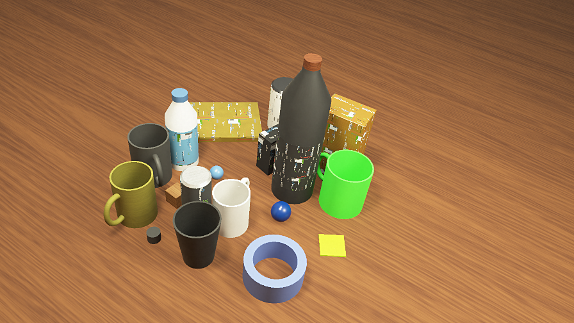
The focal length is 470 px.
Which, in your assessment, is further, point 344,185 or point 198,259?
point 344,185

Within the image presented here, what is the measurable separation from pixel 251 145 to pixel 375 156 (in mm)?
286

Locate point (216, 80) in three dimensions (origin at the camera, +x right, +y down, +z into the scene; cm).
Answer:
(-18.7, -21.4, 124.7)

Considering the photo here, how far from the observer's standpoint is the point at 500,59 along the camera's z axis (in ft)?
4.899

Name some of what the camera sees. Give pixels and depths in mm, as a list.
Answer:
- block (174, 195): 898 mm
- bottle (300, 133): 829 mm
- ball (216, 172): 963 mm

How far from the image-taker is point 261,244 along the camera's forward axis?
0.815 meters

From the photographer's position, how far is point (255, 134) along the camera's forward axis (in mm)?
1080

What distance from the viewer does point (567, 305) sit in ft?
2.778

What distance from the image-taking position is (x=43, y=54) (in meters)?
1.250

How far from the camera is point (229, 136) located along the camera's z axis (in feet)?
3.501

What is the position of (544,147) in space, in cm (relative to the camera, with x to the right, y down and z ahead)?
(64.4, -3.6, 118.3)

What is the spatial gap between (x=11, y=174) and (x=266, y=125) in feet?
1.785

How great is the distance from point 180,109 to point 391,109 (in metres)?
0.582

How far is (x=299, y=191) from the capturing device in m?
0.932

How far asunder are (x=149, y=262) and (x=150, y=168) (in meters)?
0.164

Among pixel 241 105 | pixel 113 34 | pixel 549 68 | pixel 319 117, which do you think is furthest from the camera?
pixel 549 68

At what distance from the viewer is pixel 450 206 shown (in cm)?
99.7

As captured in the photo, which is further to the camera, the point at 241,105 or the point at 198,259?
the point at 241,105
